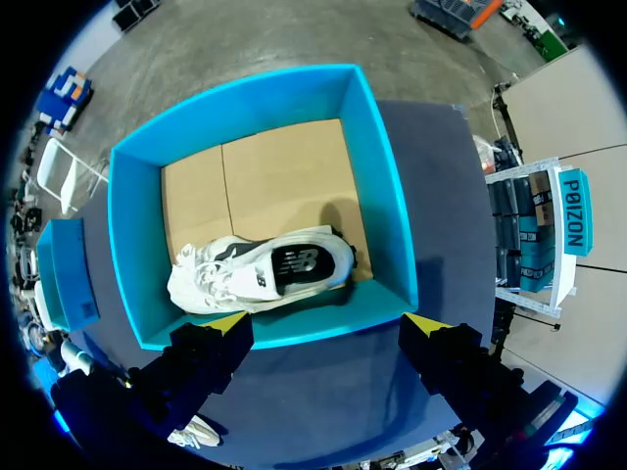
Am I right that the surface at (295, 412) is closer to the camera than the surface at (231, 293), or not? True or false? false
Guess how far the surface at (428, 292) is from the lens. around 0.351 metres
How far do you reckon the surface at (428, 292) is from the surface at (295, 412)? around 0.388 metres
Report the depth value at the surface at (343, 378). around 0.341 metres
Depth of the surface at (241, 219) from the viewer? around 0.313 metres
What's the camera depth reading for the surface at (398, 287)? around 0.236 metres
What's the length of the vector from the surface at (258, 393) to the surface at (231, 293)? around 0.276 metres
